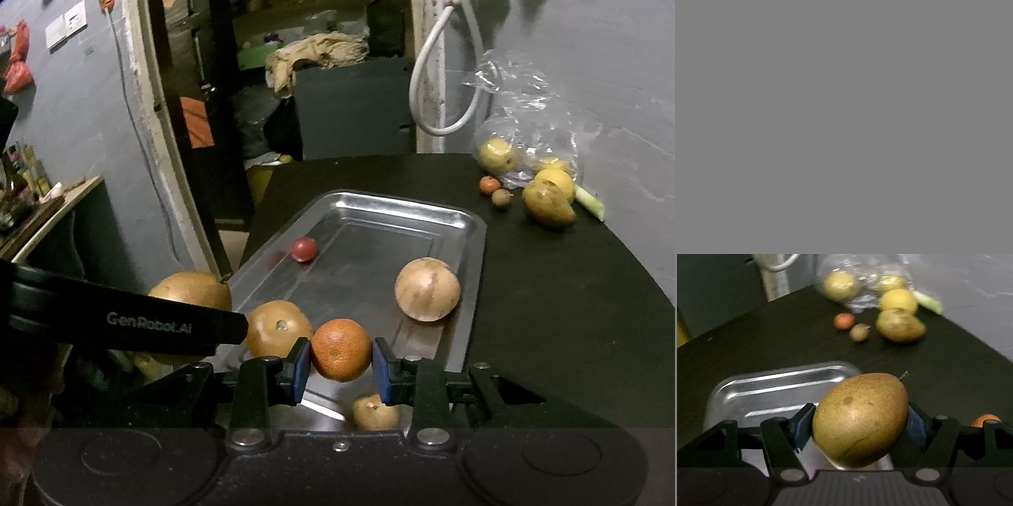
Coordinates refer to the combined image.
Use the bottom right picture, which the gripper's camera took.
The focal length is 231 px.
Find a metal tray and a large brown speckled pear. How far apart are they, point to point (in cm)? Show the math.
Metal tray: at (770, 385), depth ≈ 28.5 cm
Large brown speckled pear: at (860, 417), depth ≈ 12.2 cm
Offset across the image ≈ 11.7 cm
Depth offset = 28.5 - 12.2 = 16.3 cm
Distance = √(offset across the image² + depth offset²) = √(11.7² + 16.3²) = 20.1 cm
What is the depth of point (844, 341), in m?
0.355
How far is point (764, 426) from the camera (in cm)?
9.8
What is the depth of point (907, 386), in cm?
29.7
